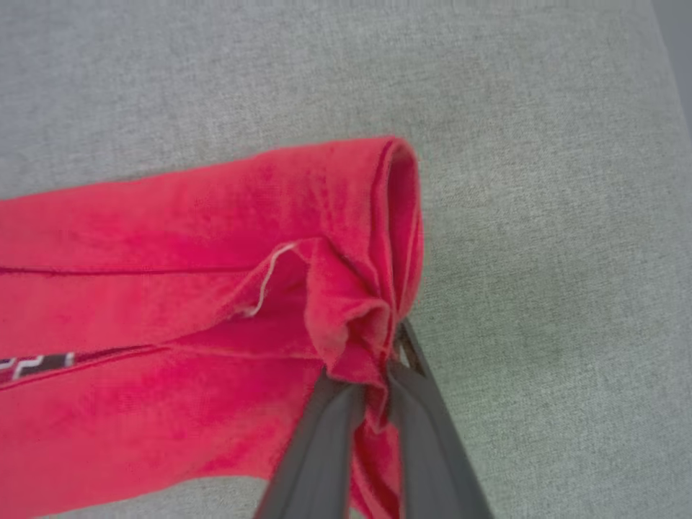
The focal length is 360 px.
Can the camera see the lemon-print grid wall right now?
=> No
